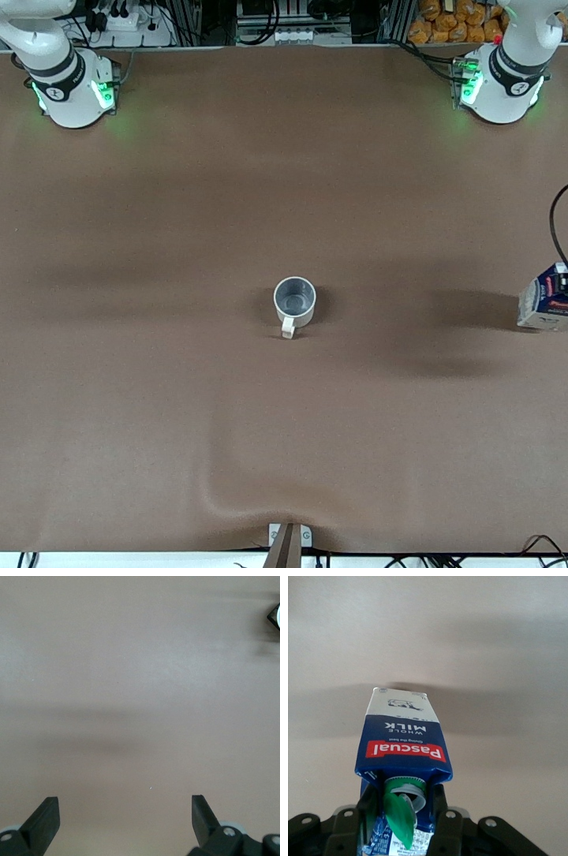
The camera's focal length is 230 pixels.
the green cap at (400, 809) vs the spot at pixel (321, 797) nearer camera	The green cap at (400, 809)
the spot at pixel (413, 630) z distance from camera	33.1 centimeters
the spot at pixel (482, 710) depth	38.3 centimeters
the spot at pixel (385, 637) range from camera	33.4 centimeters
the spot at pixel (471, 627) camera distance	33.1 centimeters
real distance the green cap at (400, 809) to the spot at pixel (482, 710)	28.1 centimeters
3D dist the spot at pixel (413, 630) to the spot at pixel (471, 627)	8.5 centimeters
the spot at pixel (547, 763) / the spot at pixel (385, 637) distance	36.5 centimeters
